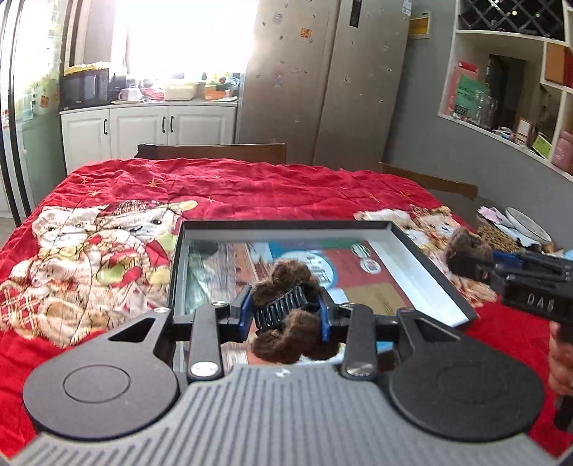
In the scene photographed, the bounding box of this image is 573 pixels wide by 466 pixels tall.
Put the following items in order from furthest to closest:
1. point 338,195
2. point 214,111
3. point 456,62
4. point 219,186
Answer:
point 214,111
point 456,62
point 338,195
point 219,186

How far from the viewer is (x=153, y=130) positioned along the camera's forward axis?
1572mm

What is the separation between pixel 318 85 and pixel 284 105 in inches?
8.76

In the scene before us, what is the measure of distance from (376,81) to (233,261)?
1.486 m

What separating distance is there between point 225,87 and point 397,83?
115.6 centimetres

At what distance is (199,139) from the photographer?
1673mm

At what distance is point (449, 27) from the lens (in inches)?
36.91

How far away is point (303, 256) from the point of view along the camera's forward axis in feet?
1.161

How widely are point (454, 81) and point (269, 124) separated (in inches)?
41.35

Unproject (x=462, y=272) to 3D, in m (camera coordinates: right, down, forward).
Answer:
(0.146, 0.037, 0.181)

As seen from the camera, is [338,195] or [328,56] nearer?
[338,195]

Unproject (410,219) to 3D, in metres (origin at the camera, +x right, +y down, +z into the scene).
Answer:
(0.263, -0.016, 0.510)

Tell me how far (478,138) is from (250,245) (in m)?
1.193

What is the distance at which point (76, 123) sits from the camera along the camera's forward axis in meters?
1.384

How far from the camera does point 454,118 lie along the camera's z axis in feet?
3.478

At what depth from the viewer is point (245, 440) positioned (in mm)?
38

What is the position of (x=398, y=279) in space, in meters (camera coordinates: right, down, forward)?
(0.158, 0.070, 0.338)

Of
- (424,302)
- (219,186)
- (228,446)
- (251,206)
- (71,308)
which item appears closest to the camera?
(228,446)

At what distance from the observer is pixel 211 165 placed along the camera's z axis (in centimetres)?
58.6

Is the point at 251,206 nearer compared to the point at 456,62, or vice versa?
the point at 251,206

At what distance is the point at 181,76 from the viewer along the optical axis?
173.0 centimetres

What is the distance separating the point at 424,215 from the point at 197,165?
1.743 ft

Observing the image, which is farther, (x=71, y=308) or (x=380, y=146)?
(x=380, y=146)
